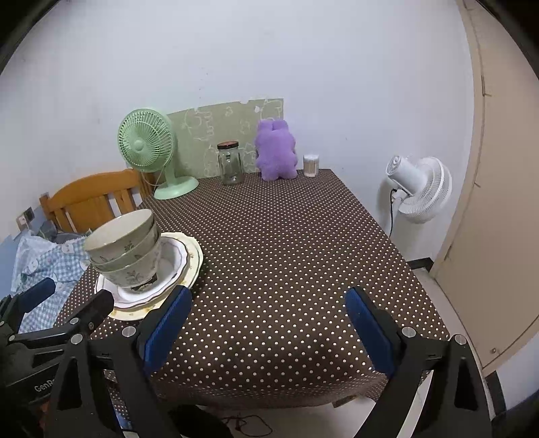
Camera-frame coordinates of the purple plush toy (x forward, y right, z up), in centimeters? -> (63.5, 2.0, 28.7)
